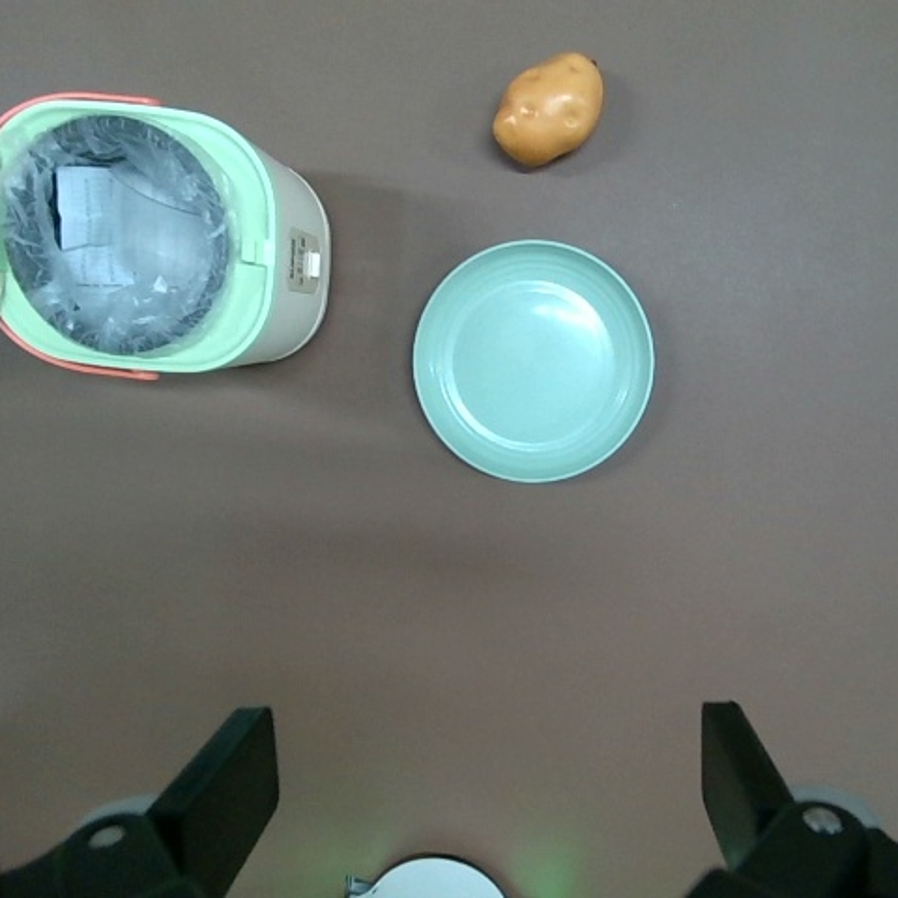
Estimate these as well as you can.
Tell me whether the rice cooker sits left of the fingers. Yes.
Am I supposed to move up or down in my camera frame to point at the rice cooker? up
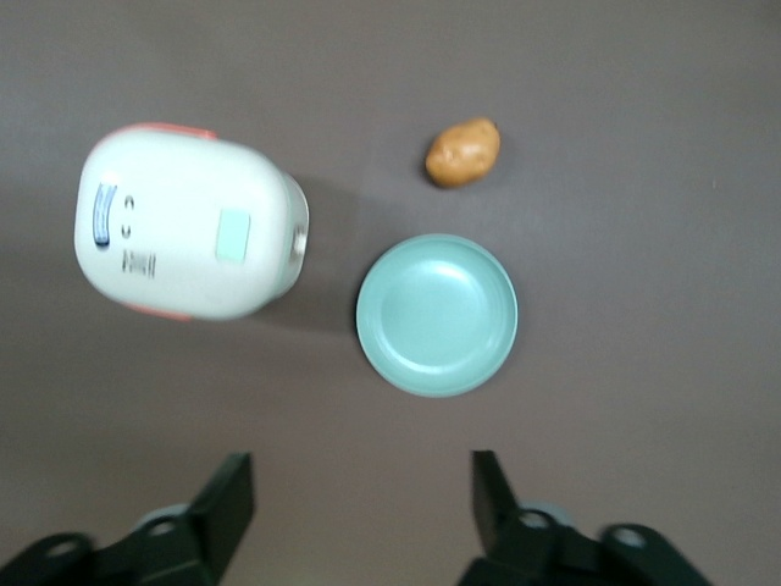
Tell me whether the button sits left of the fingers. Yes.
Am I supposed to move up or down in my camera frame to point at the cooker? up
